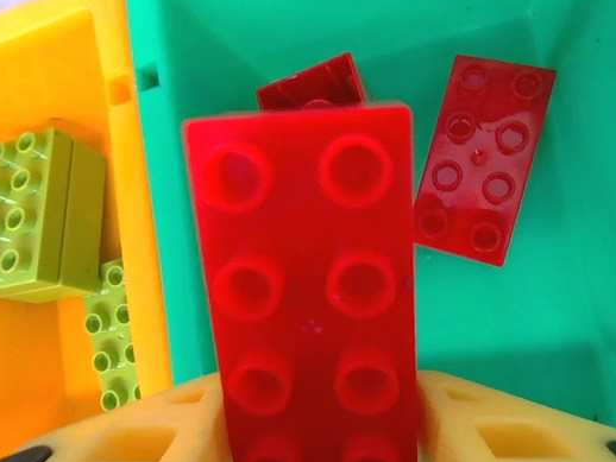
Checking: how far is pixel (188,352) from my camera right now?
The estimated depth of pixel (188,352) from the camera is 11.1 cm.
What's the depth of the red studded plastic brick at (306,266) in this frame?
The z-distance from the camera to the red studded plastic brick at (306,266) is 7.0 cm.
how far away is pixel (362,126) from pixel (605,69)
Pixel (362,126) lies at a distance from pixel (605,69) of about 8.2 cm.
Is distance camera to pixel (605,69) smaller than 5 cm?
nope
Range to pixel (286,258)?
In this image, the depth of pixel (286,258) is roughly 6.9 cm.
I'd like the distance from the camera to pixel (62,450).
Seen from the camera, pixel (62,450) lies at a depth of 6.4 cm.
What distance is there between pixel (286,258) and the red studded plastic brick at (306,266)?
The real-world distance between pixel (286,258) and the red studded plastic brick at (306,266) is approximately 0.3 cm.
